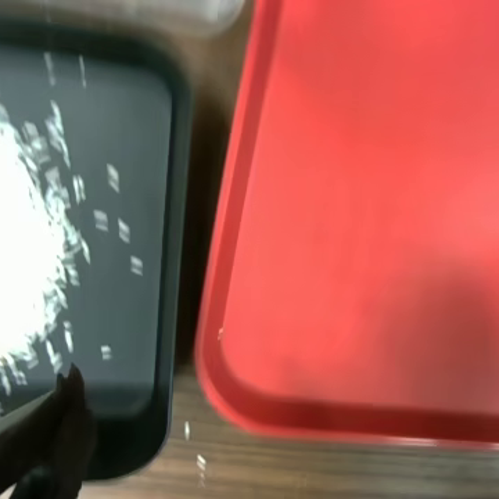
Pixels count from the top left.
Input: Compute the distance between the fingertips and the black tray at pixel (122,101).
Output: I estimate 17.4 cm.
